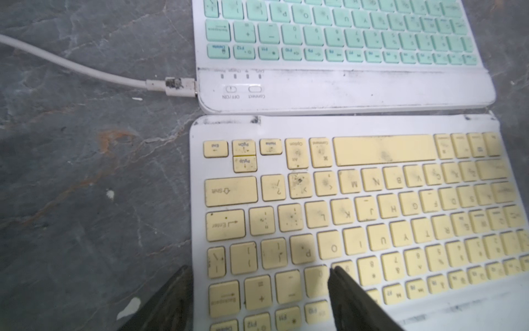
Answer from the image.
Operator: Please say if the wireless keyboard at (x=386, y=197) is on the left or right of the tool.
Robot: right
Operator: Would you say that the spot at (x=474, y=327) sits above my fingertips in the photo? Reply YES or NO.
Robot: NO
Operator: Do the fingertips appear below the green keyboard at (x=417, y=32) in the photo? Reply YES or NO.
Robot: YES
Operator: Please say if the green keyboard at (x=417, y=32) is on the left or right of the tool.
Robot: right
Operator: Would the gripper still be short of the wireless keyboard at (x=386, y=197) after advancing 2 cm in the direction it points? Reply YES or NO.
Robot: YES
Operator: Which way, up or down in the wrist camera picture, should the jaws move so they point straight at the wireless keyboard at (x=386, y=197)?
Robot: up
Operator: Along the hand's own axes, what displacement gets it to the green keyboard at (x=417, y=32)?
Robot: right by 13.3 cm, up by 11.3 cm, forward by 12.8 cm
